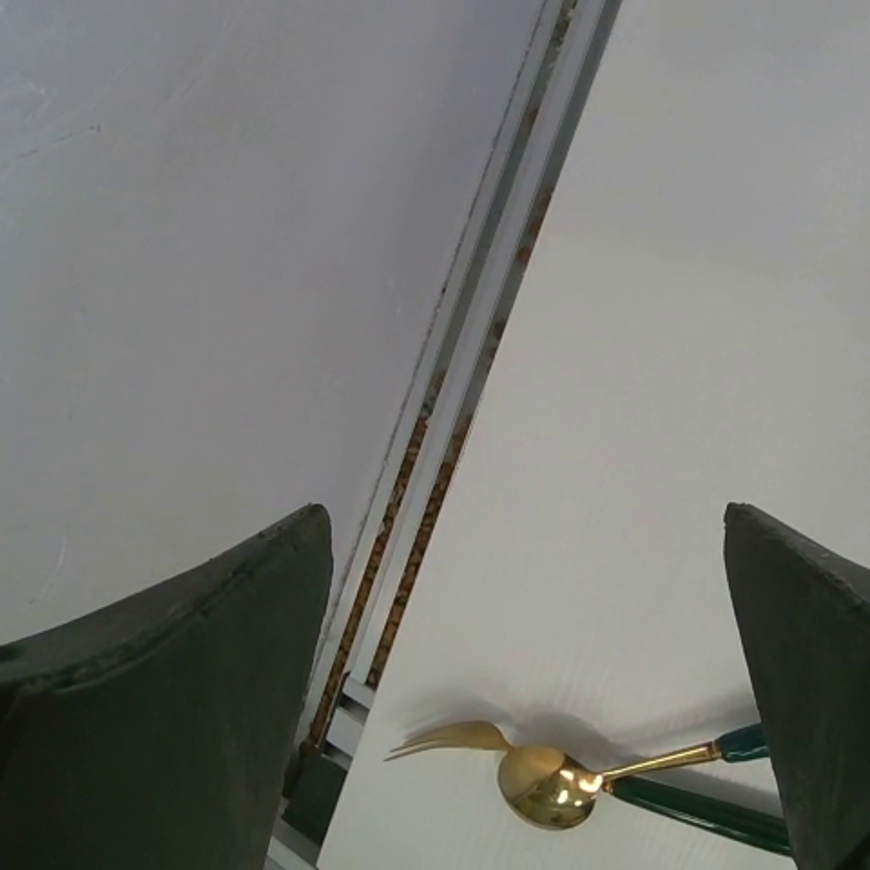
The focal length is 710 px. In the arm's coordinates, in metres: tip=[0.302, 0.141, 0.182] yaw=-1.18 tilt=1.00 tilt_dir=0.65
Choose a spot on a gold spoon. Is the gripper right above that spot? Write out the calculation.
Gold spoon: at (544, 783)
Where the gripper would land: (678, 505)
Gap right in the picture ≈ -0.060 m
Gap up in the picture ≈ -0.124 m
Picture right, in the arm's axes = (cos(yaw), sin(yaw)) = (cos(-1.18), sin(-1.18)) = (0.381, -0.925)
Picture up, in the arm's axes = (-sin(yaw), cos(yaw)) = (0.925, 0.381)
Move = gap right × picture right + gap up × picture up = -0.060 × (0.381, -0.925) + (-0.124) × (0.925, 0.381) = (-0.138, 0.008) m
Target = tip + move = (0.302, 0.141) + (-0.138, 0.008) = (0.164, 0.149) m
Length of the move = √((-0.138)² + 0.008²) = 0.138 m
Lined up (within 0.02 m)? 0.138 ≥ 0.02, so no
